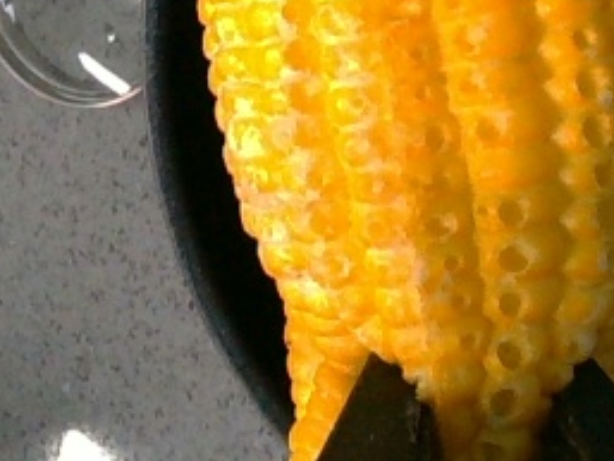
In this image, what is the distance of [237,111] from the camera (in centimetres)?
9.3

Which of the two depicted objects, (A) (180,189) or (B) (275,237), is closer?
(B) (275,237)

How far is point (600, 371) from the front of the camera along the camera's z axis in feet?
0.278

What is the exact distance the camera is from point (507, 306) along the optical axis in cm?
8.3

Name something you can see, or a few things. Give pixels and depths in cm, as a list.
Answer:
- corn [419, 25]: 8.2 cm

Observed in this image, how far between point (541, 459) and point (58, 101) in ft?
0.923

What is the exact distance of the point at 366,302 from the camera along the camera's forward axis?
0.286ft

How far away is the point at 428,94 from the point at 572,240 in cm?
1.8

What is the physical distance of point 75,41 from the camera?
13.24 inches

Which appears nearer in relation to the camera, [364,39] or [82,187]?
[364,39]

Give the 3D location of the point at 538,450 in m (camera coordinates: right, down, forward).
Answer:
(0.020, 0.019, 0.085)

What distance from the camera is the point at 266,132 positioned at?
9.0 centimetres

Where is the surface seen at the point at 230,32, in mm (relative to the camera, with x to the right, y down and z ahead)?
(-7, -19, 92)

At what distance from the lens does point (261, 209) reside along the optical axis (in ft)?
0.306

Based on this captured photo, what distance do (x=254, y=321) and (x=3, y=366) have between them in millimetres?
253

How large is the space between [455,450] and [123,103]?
259 mm

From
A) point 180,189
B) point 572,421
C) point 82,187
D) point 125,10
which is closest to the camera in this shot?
point 572,421

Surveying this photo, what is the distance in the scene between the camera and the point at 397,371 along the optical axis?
0.281 ft
